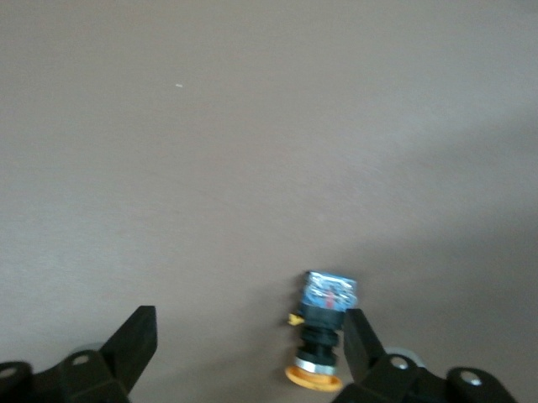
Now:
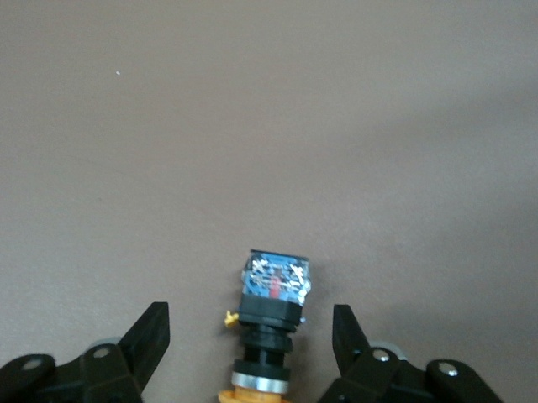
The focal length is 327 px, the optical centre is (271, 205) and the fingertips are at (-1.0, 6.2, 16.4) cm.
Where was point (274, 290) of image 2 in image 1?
[329, 302]
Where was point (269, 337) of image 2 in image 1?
[324, 336]
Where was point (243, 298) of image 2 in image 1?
[305, 307]
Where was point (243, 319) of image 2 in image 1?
[305, 323]
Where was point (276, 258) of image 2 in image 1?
[332, 277]
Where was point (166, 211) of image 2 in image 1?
[234, 225]
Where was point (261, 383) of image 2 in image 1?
[316, 368]
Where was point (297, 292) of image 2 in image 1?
[346, 304]
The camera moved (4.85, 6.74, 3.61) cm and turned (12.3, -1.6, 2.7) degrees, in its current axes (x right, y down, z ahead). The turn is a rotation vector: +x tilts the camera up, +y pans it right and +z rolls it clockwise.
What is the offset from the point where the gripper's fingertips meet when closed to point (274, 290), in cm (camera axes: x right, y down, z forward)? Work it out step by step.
Same point in image 1: (329, 302)
Lens distortion: small
Without the rotation = (329, 302) rotated by (-12.3, 1.6, -2.7) degrees = (351, 382)
Parallax in y = 382 - 290 = 92 px
Pixels from centre = 382 - 205 = 177 px
Depth = (focal length · move down - pixels from centre · move ahead) / parallax = (327 · 6.74 - 177 · 3.61) / 92 = (2203.98 - 638.97) / 92 = 1565.01 / 92 = 17.0 cm
Right of the camera = (x - centre x) · depth / focal length = (274 - 271) · 17.0 / 327 = 0.2 cm
Down from the camera = (y - centre y) · depth / focal length = (290 - 205) · 17.0 / 327 = 4.4 cm
From the fingertips = (right, down, depth) - fingertips = (0.2, 4.4, 17.0) - (-1.0, 6.2, 16.4) = (1.2, -1.8, 0.6) cm
Between the fingers? maybe
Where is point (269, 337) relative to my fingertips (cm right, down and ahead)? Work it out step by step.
Same point in image 1: (324, 336)
Lens distortion: small
Without the rotation = (324, 336) rotated by (-12.3, 1.6, -2.7) degrees = (349, 424)
Parallax in y = 424 - 337 = 87 px
Pixels from centre = 424 - 205 = 219 px
Depth = (focal length · move down - pixels from centre · move ahead) / parallax = (327 · 6.74 - 219 · 3.61) / 87 = (2203.98 - 790.59) / 87 = 1413.39 / 87 = 16.2 cm
Right of the camera = (x - centre x) · depth / focal length = (269 - 271) · 16.2 / 327 = -0.1 cm
Down from the camera = (y - centre y) · depth / focal length = (337 - 205) · 16.2 / 327 = 6.5 cm
From the fingertips = (right, down, depth) - fingertips = (-0.1, 6.5, 16.2) - (-1.0, 6.2, 16.4) = (0.9, 0.3, -0.2) cm
Between the fingers? yes
